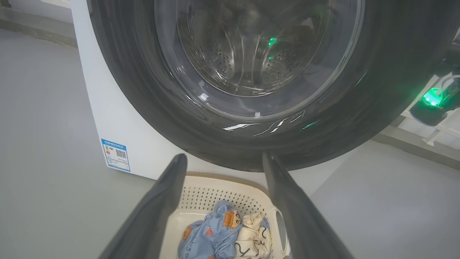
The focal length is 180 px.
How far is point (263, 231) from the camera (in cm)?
41.4
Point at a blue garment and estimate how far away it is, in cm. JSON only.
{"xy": [210, 236], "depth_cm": 39.5}
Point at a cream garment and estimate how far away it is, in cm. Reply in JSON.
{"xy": [253, 243], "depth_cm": 39.0}
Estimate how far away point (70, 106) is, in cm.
68.9
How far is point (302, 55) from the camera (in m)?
0.304
